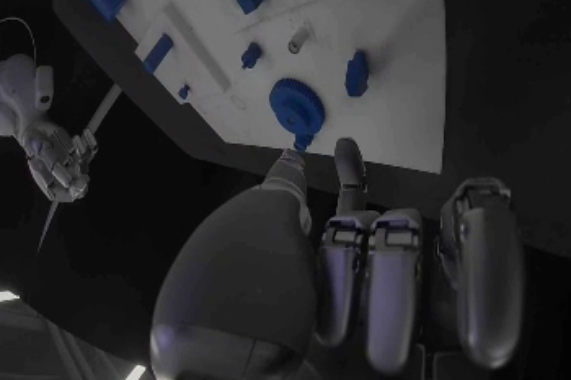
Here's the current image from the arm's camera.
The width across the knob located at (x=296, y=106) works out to 46 mm.
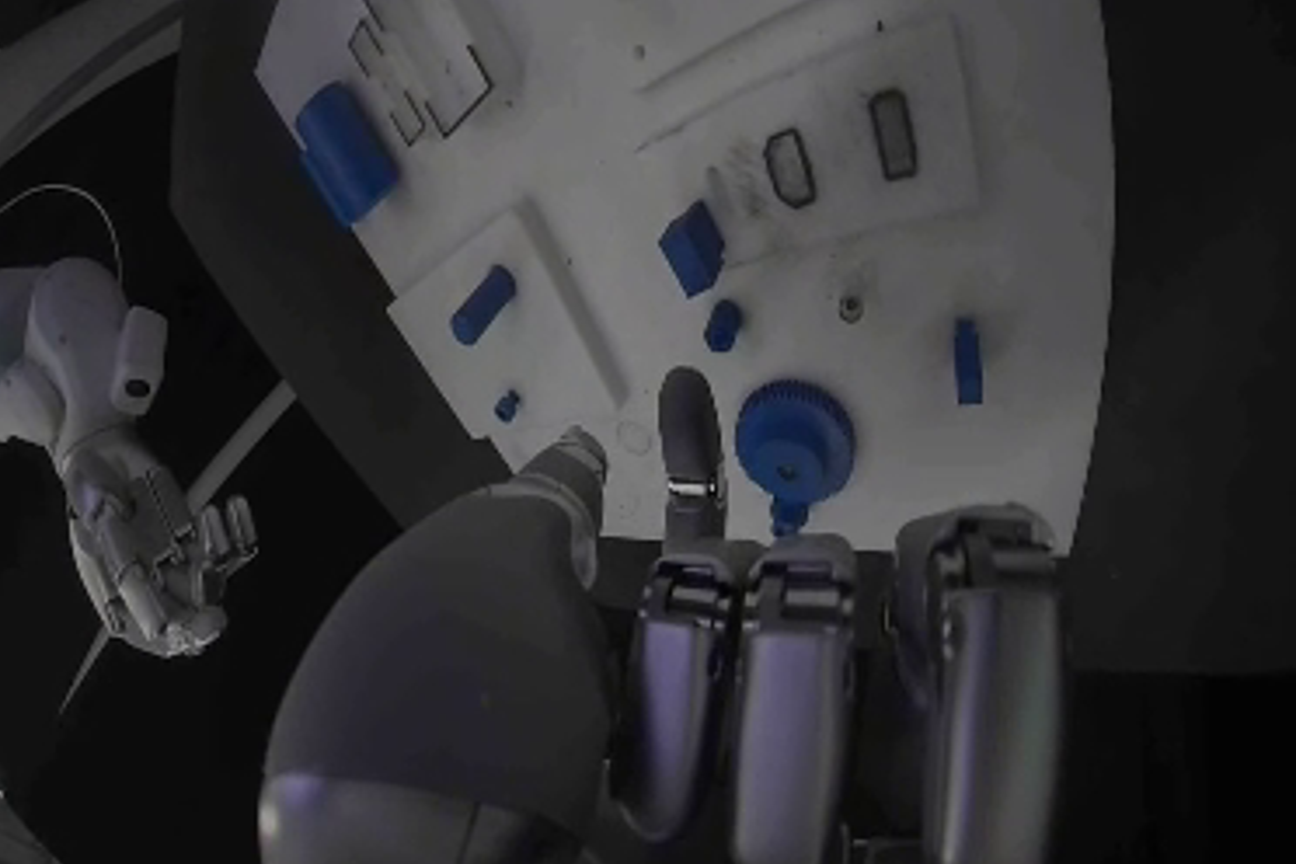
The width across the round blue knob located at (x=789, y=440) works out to 57 mm.
